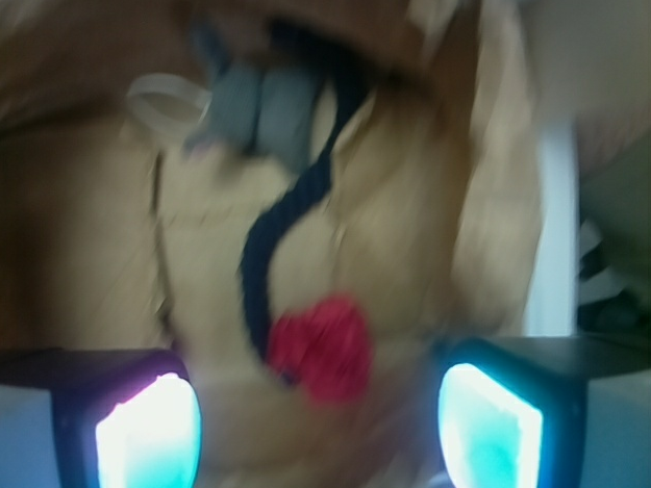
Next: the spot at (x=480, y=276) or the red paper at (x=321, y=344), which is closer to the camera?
spot at (x=480, y=276)
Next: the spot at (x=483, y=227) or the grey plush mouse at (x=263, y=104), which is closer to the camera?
spot at (x=483, y=227)
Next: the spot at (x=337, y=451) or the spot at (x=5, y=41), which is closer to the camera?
spot at (x=5, y=41)
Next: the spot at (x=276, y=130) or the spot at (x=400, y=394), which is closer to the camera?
spot at (x=276, y=130)
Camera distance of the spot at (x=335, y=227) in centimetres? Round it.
21
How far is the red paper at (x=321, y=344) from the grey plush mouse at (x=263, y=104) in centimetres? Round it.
12
